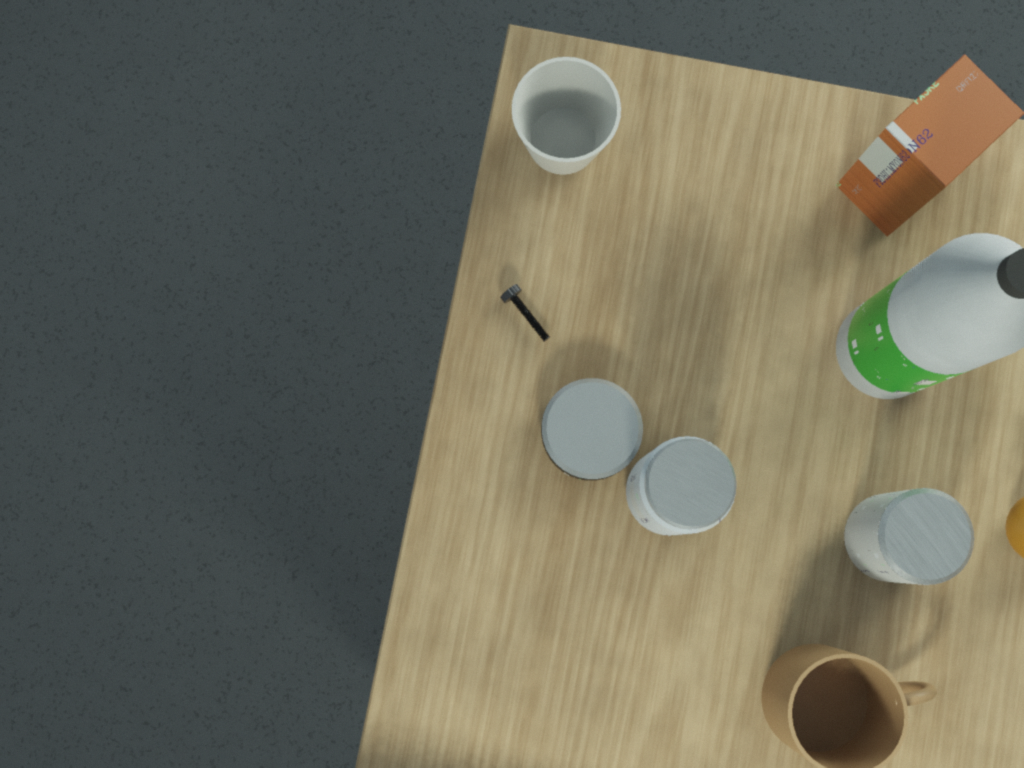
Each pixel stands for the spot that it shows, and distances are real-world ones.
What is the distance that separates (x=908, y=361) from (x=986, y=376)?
0.189 m

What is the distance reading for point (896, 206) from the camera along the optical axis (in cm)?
105.3

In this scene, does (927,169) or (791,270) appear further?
(791,270)

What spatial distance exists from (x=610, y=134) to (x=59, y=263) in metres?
1.258

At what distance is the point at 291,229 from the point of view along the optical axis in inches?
79.52

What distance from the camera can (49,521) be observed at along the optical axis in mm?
1961

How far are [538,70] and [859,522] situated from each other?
1.502ft

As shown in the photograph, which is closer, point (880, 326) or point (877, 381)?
point (880, 326)

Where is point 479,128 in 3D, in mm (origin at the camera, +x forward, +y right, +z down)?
(2040, -52, -412)

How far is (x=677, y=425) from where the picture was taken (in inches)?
43.02

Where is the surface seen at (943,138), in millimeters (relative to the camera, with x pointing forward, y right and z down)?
(965, 329, -187)

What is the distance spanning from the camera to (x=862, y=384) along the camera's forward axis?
1075 mm

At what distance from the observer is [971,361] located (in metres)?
0.880

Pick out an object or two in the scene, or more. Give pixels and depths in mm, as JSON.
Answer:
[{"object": "can", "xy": [910, 537], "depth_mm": 970}]

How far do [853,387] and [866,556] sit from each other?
0.514 ft

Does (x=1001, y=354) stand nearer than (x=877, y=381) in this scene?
Yes

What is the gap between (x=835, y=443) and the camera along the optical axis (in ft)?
3.577

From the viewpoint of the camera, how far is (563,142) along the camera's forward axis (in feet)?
3.681
